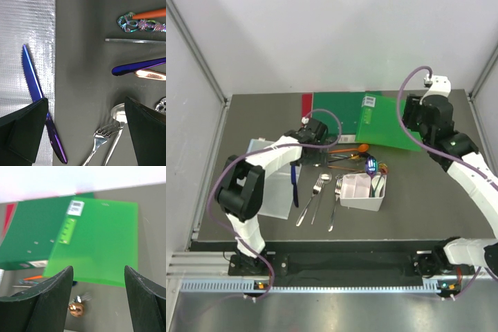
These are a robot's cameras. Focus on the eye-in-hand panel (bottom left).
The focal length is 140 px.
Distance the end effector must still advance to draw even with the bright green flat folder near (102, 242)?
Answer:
19.7cm
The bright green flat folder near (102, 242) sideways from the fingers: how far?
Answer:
right 0.5cm
